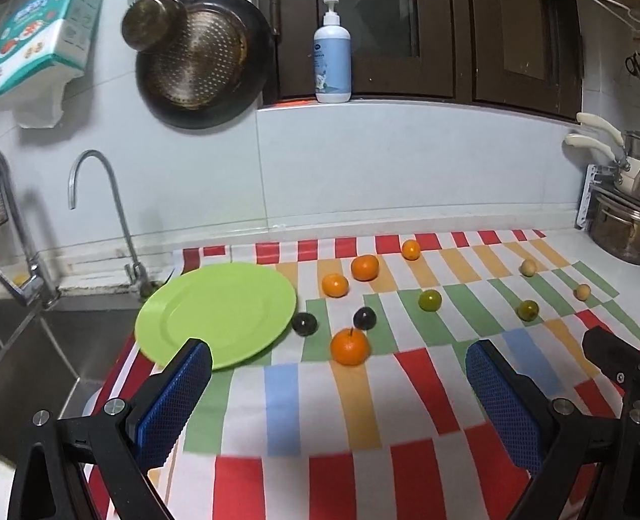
Camera-to-spot at pixel 316,52 range? [inches]
approximately 16.4 inches
What is the depth value of the spot at pixel 408,186? [inches]
approximately 20.5 inches
Distance of the spot at pixel 236,355 from the lens? [inches]
approximately 12.1 inches
